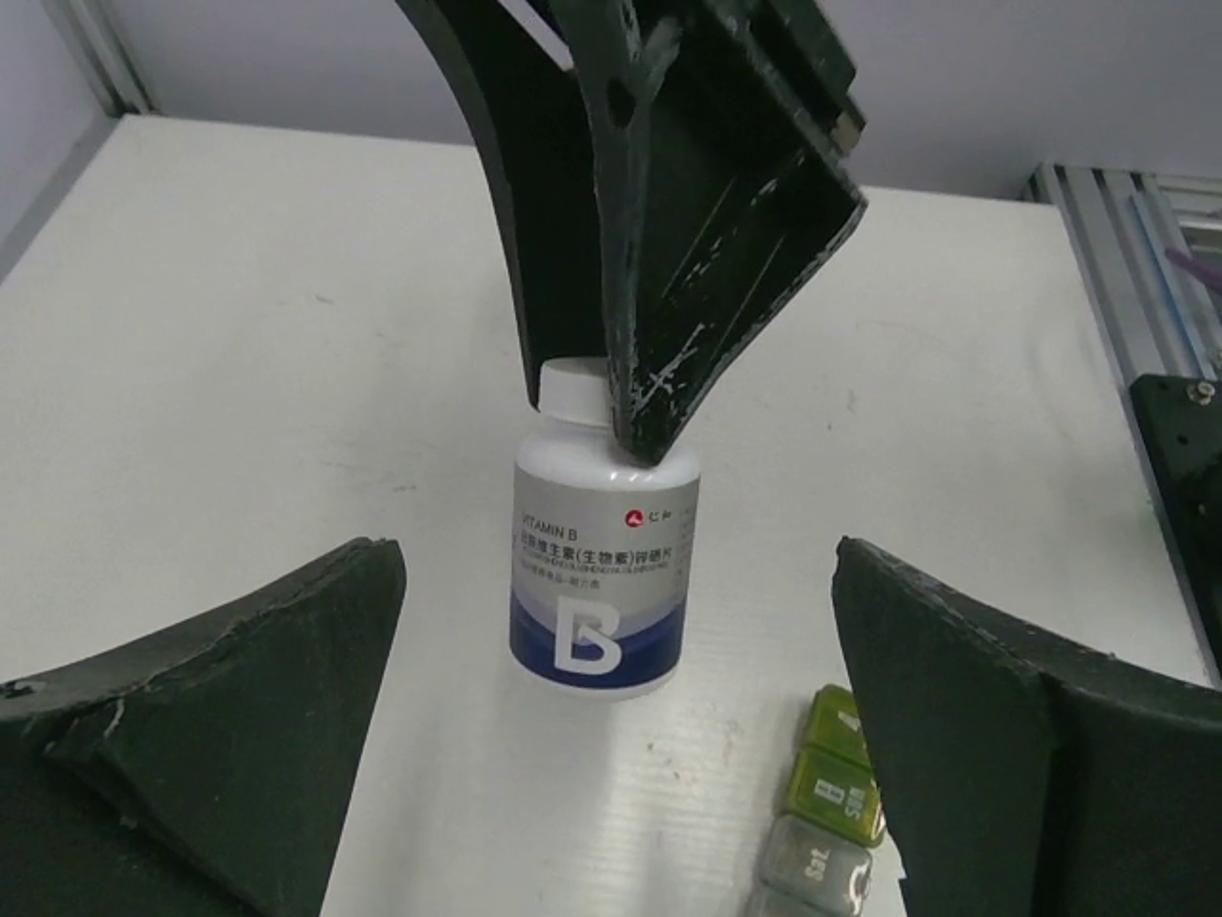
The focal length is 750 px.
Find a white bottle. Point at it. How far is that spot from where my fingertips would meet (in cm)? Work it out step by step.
Where the fingertips would meet: at (612, 557), depth ≈ 14.9 cm
White bottle: at (604, 524), depth ≈ 18.2 cm
Forward = object depth - fingertip depth = 18.2 - 14.9 = 3.3 cm
Right of the fingertips ≈ -0.2 cm
Down from the fingertips ≈ -0.4 cm
Distance = √(forward² + right² + down²) = √(3.3² + (-0.2)² + (-0.4)²) = 3.3 cm
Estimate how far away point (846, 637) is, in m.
0.14
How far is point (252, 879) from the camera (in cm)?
9.3
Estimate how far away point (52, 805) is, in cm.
6.1
